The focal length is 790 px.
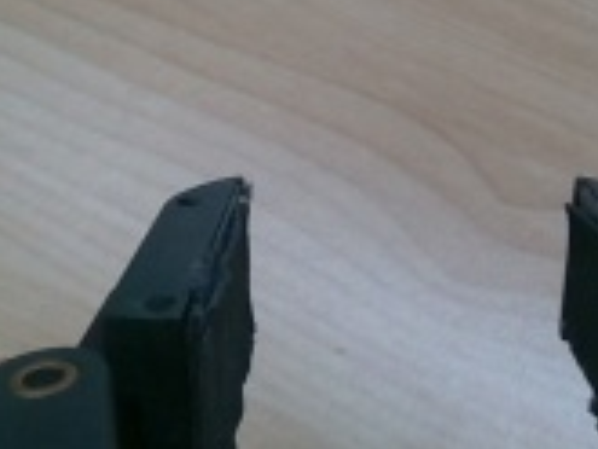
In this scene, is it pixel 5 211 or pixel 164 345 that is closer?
pixel 164 345

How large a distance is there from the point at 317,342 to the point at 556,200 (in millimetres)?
70

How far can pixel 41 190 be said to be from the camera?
21.4 cm

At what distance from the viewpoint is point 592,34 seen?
0.711 feet

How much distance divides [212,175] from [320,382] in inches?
2.45

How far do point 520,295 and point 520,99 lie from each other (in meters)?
0.06

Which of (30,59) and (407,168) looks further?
(30,59)

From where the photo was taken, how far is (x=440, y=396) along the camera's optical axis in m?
0.18

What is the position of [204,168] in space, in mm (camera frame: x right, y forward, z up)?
(-25, 212, 15)

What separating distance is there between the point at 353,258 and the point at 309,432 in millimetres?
43

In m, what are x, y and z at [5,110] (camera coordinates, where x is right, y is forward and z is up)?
(-0.082, 0.226, 0.032)

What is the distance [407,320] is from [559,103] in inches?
2.92

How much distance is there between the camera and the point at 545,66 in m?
0.21

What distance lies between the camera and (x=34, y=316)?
200mm

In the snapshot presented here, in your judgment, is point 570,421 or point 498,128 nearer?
point 570,421

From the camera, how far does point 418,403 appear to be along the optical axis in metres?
0.18

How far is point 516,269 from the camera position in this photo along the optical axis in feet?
0.63

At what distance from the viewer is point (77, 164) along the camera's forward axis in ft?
0.71

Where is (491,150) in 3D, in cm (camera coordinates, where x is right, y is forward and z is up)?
(5.1, 20.5, 2.0)

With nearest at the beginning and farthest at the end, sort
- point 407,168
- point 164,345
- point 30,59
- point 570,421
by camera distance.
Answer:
point 164,345 → point 570,421 → point 407,168 → point 30,59

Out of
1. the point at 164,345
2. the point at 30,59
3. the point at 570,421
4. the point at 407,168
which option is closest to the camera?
the point at 164,345

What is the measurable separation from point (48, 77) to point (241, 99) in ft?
0.19

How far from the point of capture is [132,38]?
231 mm
